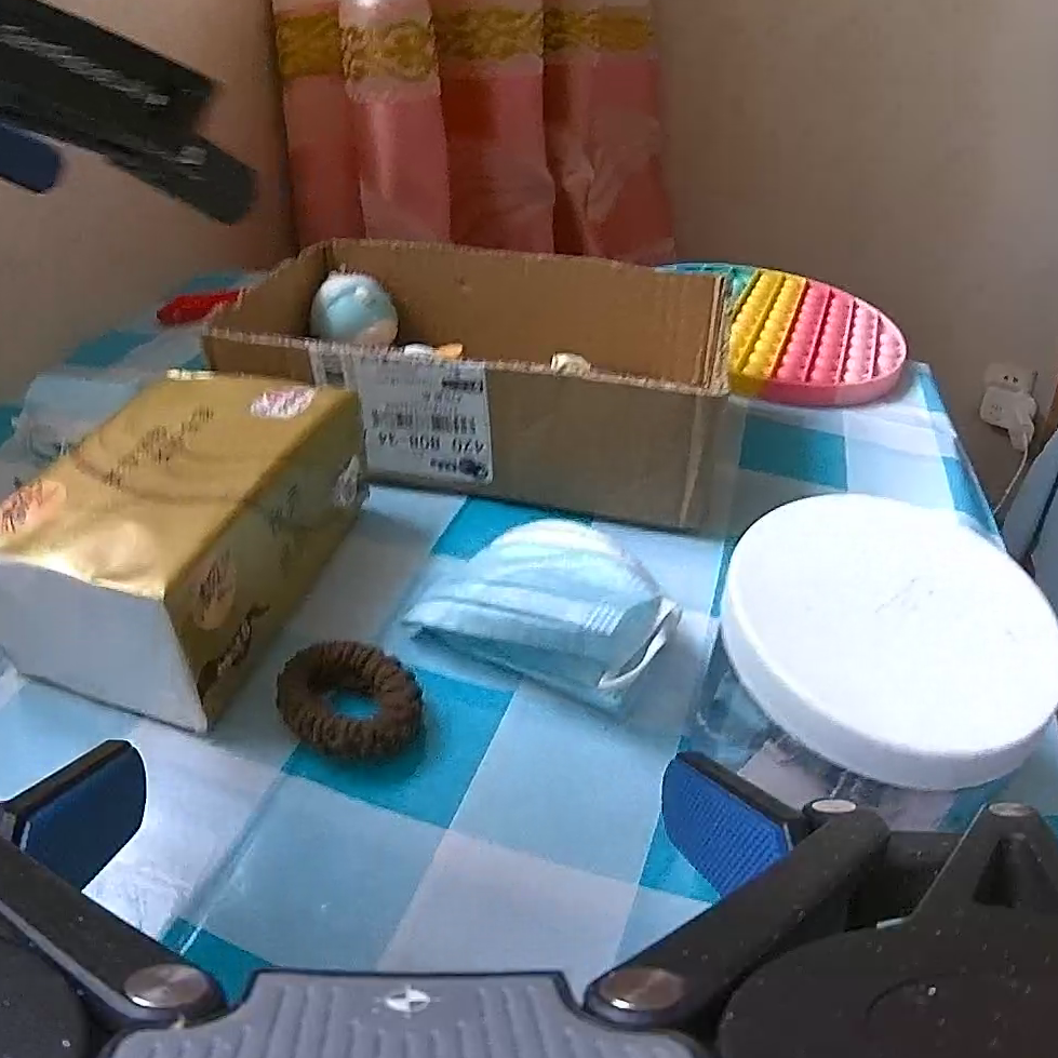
Query: Would `dist(the gold tissue pack) > dist(the pale blue plush toy)` evaluate to true, with dist measured from the camera?
Result: no
Query: If x-coordinates increased from the right edge toward the left edge, would the pale blue plush toy have a lower x-coordinate than the gold tissue pack?
Result: yes
Query: Sweeping a sheet leftward across the whole view, which ends up covered last: the folded blue face mask or the brown scrunchie?
Result: the brown scrunchie
Query: Would swinging the camera left bring the pale blue plush toy closer to the middle of the image?
Result: yes
Query: If a cloth is pulled across the picture starting from the right edge, which gets covered first: the white-lidded jar or the gold tissue pack?
Result: the white-lidded jar
Query: Using pixel coordinates with the origin at the top-left corner, does the brown scrunchie have a smaller x value than the folded blue face mask?
Result: yes
